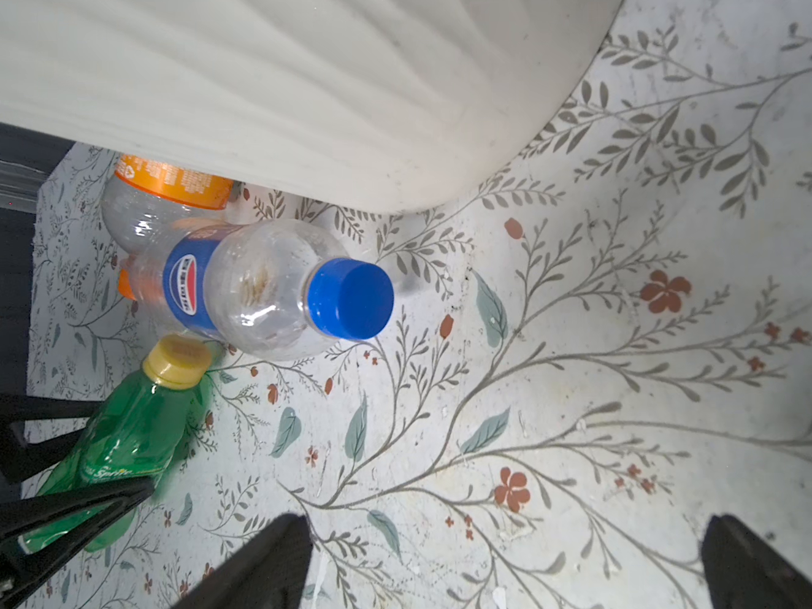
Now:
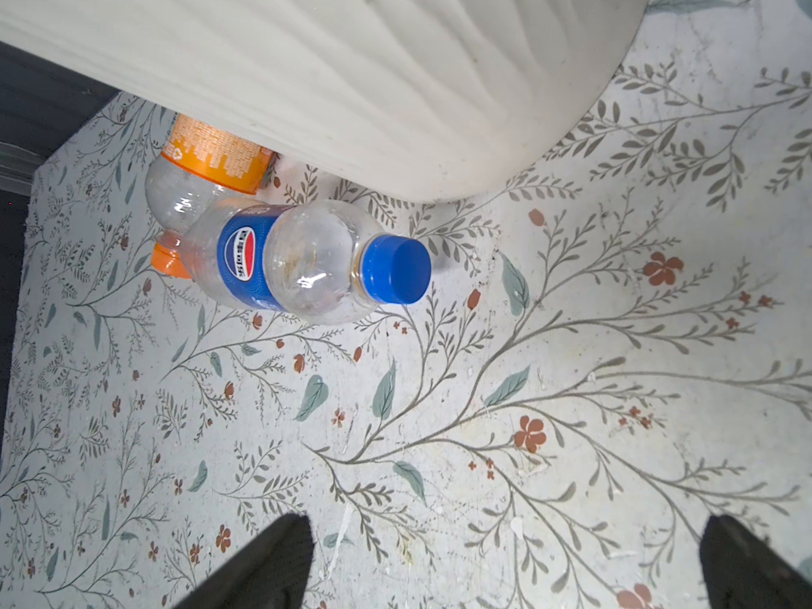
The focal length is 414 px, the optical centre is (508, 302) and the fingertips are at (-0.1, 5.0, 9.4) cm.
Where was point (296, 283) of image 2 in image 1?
[237, 320]
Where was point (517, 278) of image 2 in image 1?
[494, 302]
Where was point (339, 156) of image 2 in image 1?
[259, 173]
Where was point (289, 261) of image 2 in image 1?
[245, 287]
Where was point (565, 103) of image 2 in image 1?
[538, 89]
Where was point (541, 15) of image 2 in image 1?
out of view
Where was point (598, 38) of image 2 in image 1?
[571, 1]
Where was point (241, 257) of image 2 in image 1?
[185, 289]
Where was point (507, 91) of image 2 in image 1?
[453, 78]
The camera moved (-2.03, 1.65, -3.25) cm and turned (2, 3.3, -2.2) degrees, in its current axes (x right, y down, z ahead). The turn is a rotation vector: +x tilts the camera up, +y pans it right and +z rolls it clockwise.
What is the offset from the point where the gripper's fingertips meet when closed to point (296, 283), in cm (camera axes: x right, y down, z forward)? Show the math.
Match in image 1: (237, 320)
Lens distortion: small
With the camera's turn undone = (237, 320) rotated by (-2, -3.3, 2.2) degrees = (200, 324)
Shift in x = 200 - 296 = -96 px
Pixels from centre = 200 - 508 = -308 px
Depth = (focal length * move right - pixels from centre * move ahead) / shift = (414 * (-2.03) - (-308) * (-3.25)) / (-96) = (-840.42 - 1001) / (-96) = -1841.42 / (-96) = 19.2 cm
Right of the camera = (x - centre x) * depth / focal length = (296 - 508) * 19.2 / 414 = -9.8 cm
Down from the camera = (y - centre y) * depth / focal length = (283 - 302) * 19.2 / 414 = -0.9 cm
Offset = (right, down, depth) - fingertips = (-9.8, -0.9, 19.2) - (-0.1, 5.0, 9.4) = (-9.7, -5.9, 9.8) cm
Would closing now pinch that exact spot? no
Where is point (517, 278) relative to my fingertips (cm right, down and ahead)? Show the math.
Match in image 1: (494, 302)
Lens distortion: small
With the camera's turn undone = (494, 302) rotated by (-2, -3.3, 2.2) degrees = (470, 315)
Shift in x = 470 - 517 = -47 px
Pixels from centre = 470 - 508 = -38 px
Depth = (focal length * move right - pixels from centre * move ahead) / shift = (414 * (-2.03) - (-38) * (-3.25)) / (-47) = (-840.42 - 123.5) / (-47) = -963.92 / (-47) = 20.5 cm
Right of the camera = (x - centre x) * depth / focal length = (517 - 508) * 20.5 / 414 = 0.4 cm
Down from the camera = (y - centre y) * depth / focal length = (278 - 302) * 20.5 / 414 = -1.2 cm
Offset = (right, down, depth) - fingertips = (0.4, -1.2, 20.5) - (-0.1, 5.0, 9.4) = (0.5, -6.2, 11.1) cm
Would closing now pinch that exact spot? no
